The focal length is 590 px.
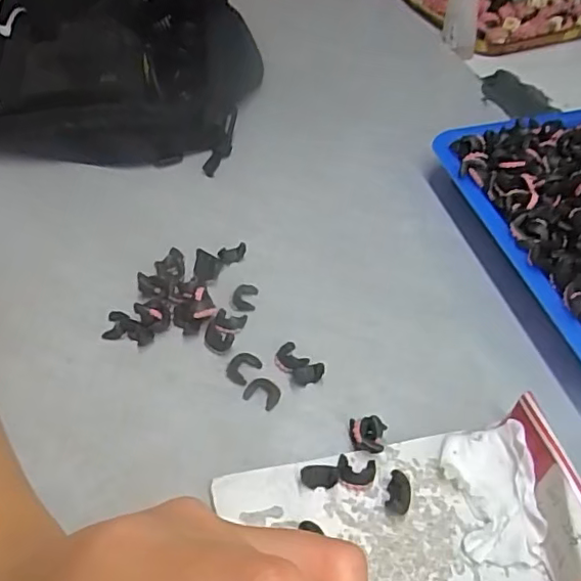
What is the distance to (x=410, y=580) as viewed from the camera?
0.710 ft

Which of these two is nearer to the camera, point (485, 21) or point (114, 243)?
point (114, 243)

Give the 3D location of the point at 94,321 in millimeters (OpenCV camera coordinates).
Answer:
(-100, 16, 307)

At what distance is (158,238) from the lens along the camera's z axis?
342 mm

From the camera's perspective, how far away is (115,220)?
1.183 feet

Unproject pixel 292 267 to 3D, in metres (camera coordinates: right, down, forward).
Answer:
(0.001, -0.013, 0.332)

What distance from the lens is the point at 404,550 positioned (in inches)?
8.79

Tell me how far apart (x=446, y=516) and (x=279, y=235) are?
0.184 m

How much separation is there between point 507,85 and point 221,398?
34.9 centimetres

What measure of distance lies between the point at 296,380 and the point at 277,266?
0.257 ft

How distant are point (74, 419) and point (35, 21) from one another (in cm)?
33.6

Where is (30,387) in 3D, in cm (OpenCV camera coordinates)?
(-12.2, 4.5, 28.2)

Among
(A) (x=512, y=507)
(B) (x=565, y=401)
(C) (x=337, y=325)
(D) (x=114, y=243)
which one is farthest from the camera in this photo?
(D) (x=114, y=243)

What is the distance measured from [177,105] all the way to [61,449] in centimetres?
24.4

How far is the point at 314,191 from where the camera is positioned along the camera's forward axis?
38.3 centimetres

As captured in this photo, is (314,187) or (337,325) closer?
(337,325)

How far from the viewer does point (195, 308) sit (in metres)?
0.293

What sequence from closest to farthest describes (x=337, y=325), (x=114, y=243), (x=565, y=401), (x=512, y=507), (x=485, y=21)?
1. (x=512, y=507)
2. (x=565, y=401)
3. (x=337, y=325)
4. (x=114, y=243)
5. (x=485, y=21)

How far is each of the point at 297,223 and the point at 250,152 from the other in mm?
83

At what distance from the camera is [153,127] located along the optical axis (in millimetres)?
395

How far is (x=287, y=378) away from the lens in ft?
0.921

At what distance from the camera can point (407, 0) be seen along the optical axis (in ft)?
1.928

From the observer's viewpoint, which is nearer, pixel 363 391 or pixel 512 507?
pixel 512 507
